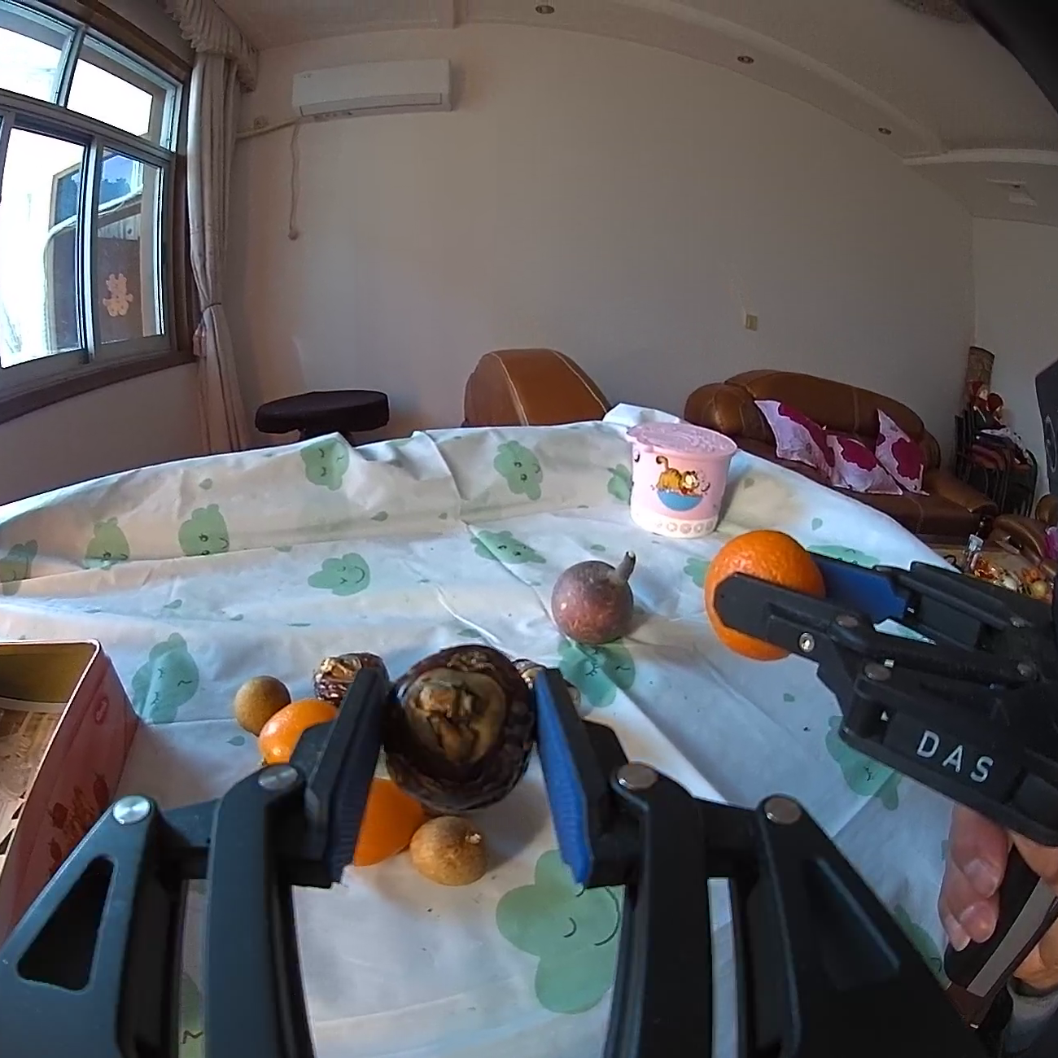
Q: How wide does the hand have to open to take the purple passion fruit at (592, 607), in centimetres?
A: 4.7 cm
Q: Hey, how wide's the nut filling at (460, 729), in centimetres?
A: 2.1 cm
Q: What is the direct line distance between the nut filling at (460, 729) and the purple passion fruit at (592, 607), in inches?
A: 6.7 in
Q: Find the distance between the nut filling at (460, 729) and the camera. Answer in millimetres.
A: 102 mm
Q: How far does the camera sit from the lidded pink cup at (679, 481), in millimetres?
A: 386 mm
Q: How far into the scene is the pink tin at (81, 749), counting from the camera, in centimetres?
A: 14.9 cm
